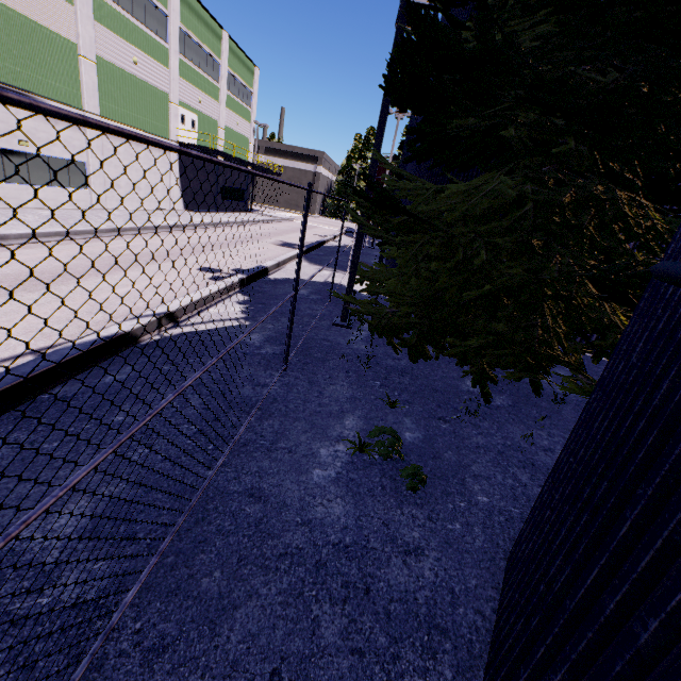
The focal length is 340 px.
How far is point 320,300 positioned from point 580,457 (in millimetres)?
9171

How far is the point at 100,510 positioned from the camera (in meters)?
3.12

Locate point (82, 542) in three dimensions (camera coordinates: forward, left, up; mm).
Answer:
(2838, 2151, -1681)

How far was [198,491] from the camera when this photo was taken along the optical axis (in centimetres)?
350

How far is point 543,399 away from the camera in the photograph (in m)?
7.09

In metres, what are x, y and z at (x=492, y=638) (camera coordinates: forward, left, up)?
(2.70, -1.20, -2.36)

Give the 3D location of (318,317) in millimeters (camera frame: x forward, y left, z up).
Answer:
(9367, 600, 629)

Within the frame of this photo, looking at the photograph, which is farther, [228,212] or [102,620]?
[228,212]

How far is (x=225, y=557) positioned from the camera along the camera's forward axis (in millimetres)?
2938

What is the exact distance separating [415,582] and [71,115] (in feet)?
12.6

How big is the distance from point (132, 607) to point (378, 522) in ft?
7.17

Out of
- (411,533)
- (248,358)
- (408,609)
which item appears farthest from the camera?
(248,358)

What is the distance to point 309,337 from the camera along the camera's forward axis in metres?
7.89

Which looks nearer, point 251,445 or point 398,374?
point 251,445

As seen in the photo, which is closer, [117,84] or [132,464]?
[132,464]

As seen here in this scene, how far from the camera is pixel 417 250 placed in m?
6.51

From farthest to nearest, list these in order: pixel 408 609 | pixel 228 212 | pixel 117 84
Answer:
pixel 228 212
pixel 117 84
pixel 408 609

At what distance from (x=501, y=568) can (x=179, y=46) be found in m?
35.1

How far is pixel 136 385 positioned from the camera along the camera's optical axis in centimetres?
517

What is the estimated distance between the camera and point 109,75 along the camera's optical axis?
19750 millimetres

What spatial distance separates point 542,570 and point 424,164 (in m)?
15.7

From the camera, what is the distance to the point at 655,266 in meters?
2.31

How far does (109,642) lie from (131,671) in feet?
0.86
